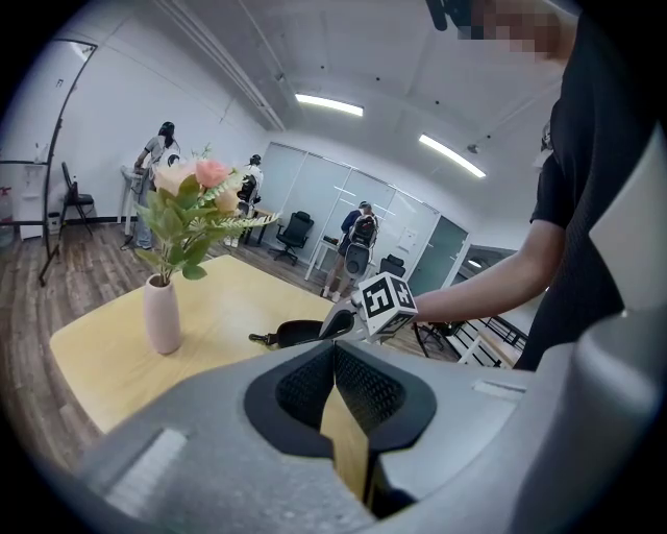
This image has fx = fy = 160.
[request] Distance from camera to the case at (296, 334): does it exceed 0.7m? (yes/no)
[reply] no
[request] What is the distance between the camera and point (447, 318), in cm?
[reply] 25.6cm or so.
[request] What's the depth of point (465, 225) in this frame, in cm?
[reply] Somewhere near 305.0cm.
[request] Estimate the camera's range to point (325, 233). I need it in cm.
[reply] It's about 350.6cm away.
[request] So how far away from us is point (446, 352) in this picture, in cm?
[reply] I'd say 224.8cm.
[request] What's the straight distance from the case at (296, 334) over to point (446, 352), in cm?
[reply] It's about 316.3cm.
